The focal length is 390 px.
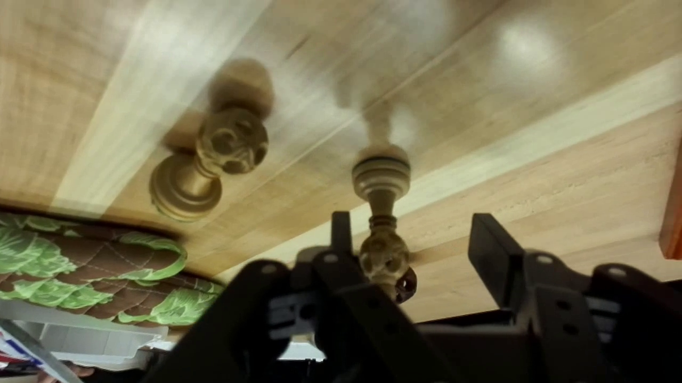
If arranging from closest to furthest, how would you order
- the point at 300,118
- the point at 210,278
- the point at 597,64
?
1. the point at 597,64
2. the point at 300,118
3. the point at 210,278

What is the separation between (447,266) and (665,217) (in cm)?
13.2

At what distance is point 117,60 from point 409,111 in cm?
10.3

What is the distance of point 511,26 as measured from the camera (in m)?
0.114

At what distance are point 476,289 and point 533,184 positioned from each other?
0.191 meters

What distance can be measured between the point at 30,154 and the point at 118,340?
294 millimetres

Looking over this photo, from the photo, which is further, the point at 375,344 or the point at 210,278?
the point at 210,278

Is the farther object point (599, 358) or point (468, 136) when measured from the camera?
point (468, 136)

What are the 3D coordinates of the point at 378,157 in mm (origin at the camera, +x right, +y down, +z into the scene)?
(16, -15, 170)

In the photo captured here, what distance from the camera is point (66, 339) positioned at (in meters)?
0.369

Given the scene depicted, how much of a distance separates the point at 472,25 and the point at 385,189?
76 mm

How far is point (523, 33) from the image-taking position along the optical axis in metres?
0.116

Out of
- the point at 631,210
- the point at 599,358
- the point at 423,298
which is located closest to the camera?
the point at 599,358

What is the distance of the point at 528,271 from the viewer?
0.115m

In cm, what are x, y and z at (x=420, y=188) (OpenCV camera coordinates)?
(3.8, -0.2, 19.1)

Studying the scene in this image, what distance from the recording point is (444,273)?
0.309 m

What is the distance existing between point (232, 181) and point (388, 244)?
8.6 centimetres

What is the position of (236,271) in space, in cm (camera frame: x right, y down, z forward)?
(-8.4, 6.3, 31.1)

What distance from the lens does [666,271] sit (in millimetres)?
303

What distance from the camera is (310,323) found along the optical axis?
0.388 ft

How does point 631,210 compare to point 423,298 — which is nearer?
point 631,210

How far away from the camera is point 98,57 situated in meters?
0.131

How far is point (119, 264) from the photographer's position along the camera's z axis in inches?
9.41
